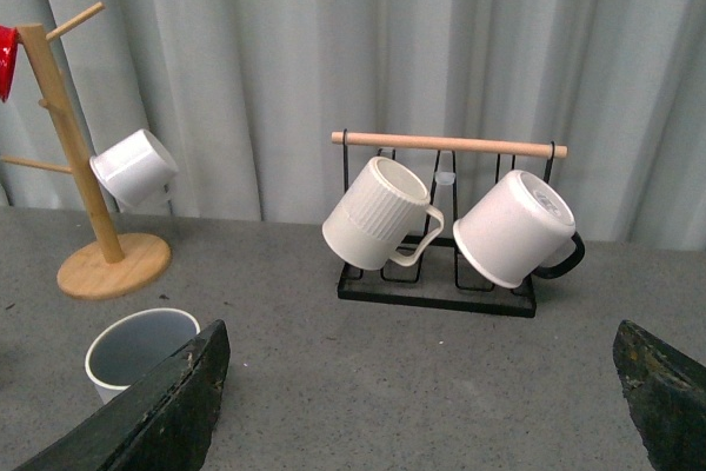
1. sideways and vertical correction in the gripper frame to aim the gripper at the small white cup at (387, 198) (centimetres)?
Right 0.4 cm, down 13.4 cm.
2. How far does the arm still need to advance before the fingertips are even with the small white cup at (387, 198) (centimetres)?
Approx. 33.2 cm.
